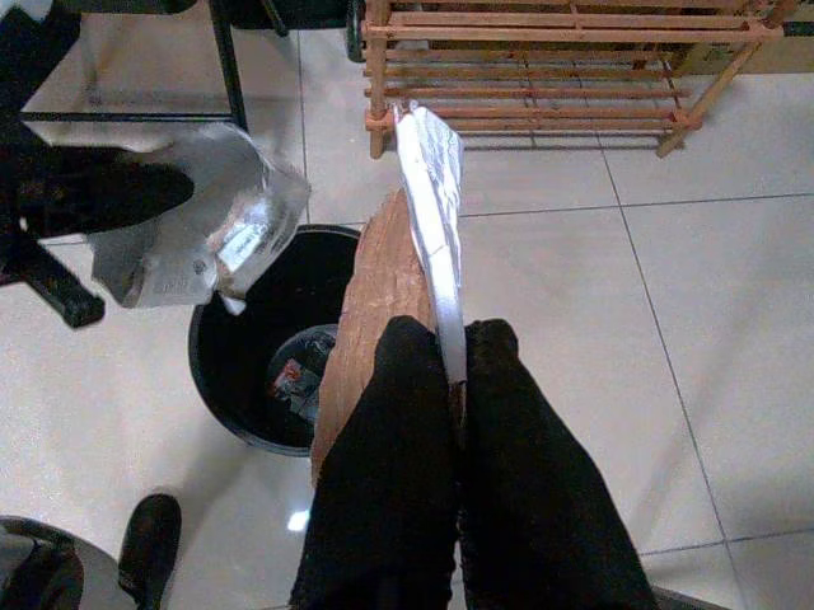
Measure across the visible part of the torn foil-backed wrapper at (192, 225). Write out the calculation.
True size ≈ 10.8 cm
Edge pixels: (135, 307), (252, 141)
Size in pixels = √((252 - 135)² + (307 - 141)²) = 203 px
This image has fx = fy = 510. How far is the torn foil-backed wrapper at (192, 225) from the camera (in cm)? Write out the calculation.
Depth = focal length × true size / size in pixels = 510 × 10.8 / 203 = 27.1 cm
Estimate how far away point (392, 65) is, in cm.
93.4
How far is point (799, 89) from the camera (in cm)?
100.1
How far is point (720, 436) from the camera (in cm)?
75.7
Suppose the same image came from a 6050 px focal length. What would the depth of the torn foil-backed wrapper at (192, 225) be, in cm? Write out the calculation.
Depth = focal length × true size / size in pixels = 6050 × 10.8 / 203 = 321.9 cm
